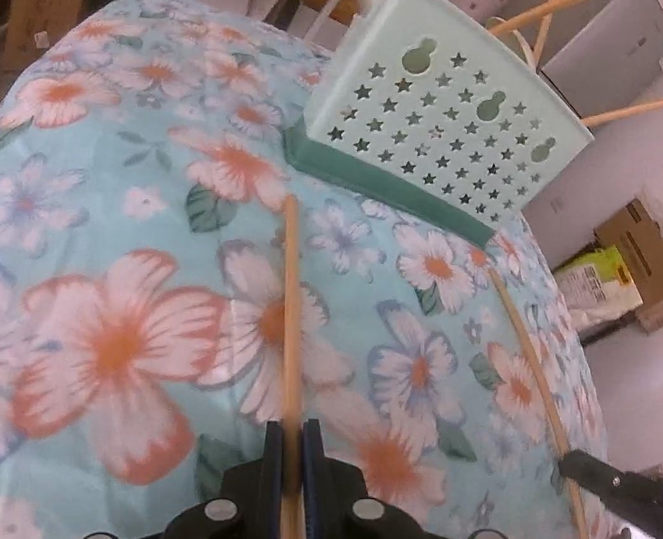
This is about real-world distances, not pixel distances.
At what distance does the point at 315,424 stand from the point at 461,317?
5.72 inches

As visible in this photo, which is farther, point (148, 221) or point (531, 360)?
point (531, 360)

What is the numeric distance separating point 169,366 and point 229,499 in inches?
2.00

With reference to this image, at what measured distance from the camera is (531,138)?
23.5cm

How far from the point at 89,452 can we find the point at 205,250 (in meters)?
0.086

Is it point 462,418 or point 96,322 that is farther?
point 462,418

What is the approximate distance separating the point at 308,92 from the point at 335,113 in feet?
0.365

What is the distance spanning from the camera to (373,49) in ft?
0.622

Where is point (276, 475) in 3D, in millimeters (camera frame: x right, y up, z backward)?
(-13, -49, -84)

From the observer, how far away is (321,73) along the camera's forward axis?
1.170 feet

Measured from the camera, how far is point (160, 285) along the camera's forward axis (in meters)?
0.125

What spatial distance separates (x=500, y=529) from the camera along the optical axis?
150 millimetres

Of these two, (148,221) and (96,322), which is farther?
(148,221)

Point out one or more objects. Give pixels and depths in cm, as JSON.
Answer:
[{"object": "wooden chopstick", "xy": [292, 321], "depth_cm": 14.5}, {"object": "flowered tablecloth", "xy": [83, 308], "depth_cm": 10.5}, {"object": "mint-green holder", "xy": [450, 111], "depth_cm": 22.2}]

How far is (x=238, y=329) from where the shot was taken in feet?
0.431

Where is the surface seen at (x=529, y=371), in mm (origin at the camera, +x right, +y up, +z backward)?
(144, -66, -248)

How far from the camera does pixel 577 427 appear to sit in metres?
0.269

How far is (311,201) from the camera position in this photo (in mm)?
213
